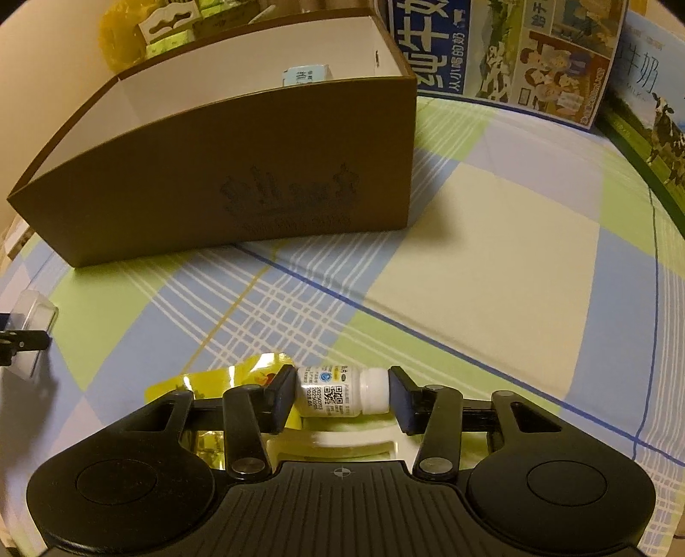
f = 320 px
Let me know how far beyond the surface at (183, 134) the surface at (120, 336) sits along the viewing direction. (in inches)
2.5 inches
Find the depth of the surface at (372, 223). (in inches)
8.7 inches
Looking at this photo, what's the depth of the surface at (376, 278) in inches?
8.3 inches
